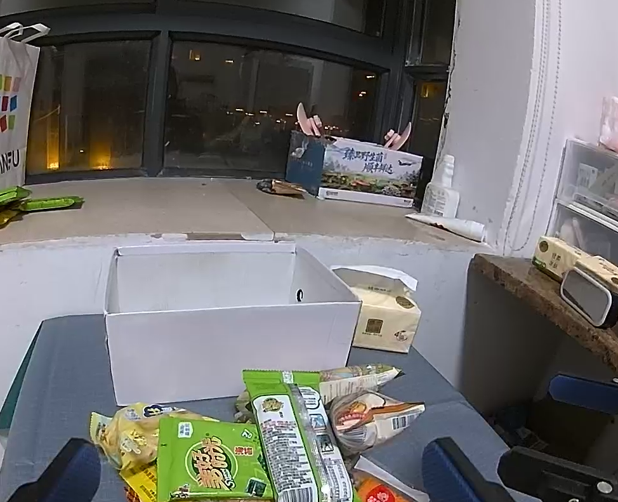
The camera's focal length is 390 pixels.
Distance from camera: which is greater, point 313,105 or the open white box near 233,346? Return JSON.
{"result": "point 313,105"}
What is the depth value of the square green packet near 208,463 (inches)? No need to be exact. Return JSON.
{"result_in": 10}
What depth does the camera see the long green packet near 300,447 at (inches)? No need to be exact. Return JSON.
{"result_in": 11}
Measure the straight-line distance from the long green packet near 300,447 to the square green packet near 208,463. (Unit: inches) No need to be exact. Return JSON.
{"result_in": 3}
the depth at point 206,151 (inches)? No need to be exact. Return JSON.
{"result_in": 43}
